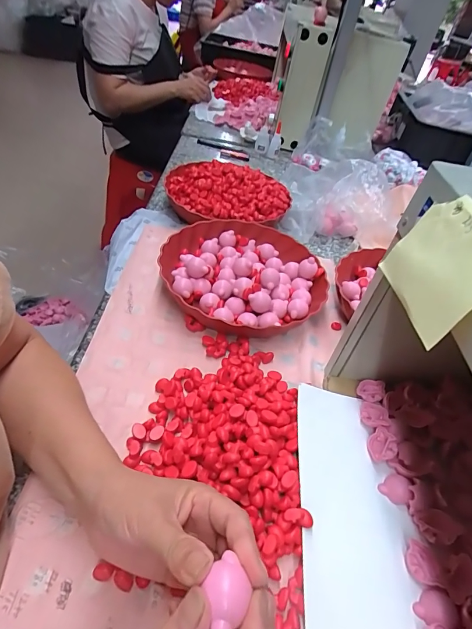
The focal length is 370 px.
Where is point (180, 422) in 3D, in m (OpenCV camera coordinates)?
(-0.059, 0.115, 0.391)

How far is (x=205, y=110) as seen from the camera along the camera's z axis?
1.191 meters

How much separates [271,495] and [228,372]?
151mm

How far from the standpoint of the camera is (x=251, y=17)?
2.144 m

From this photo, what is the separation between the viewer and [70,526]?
313mm

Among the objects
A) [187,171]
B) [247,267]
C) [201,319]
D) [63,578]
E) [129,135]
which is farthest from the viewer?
[129,135]

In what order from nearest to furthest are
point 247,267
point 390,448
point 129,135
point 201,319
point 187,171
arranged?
point 390,448
point 201,319
point 247,267
point 187,171
point 129,135

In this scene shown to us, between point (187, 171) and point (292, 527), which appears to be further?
point (187, 171)

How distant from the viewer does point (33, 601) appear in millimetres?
274

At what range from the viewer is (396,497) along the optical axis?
356 millimetres

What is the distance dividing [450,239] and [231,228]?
413 millimetres

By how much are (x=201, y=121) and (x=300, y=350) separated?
92.7 cm

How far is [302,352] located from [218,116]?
0.965 metres

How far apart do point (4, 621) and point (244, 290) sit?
1.297 feet

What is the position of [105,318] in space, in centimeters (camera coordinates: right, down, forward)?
(-17.1, 0.5, 48.1)

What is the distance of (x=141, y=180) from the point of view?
149.0 cm

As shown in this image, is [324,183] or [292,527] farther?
[324,183]

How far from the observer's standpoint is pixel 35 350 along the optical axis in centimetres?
36.3

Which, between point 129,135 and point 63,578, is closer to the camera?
point 63,578

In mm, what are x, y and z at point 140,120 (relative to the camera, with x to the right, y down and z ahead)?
(-328, -663, 1255)

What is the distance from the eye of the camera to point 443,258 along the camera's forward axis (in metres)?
0.241

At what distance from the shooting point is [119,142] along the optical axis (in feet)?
4.521

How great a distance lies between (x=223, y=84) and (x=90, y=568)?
1529 mm
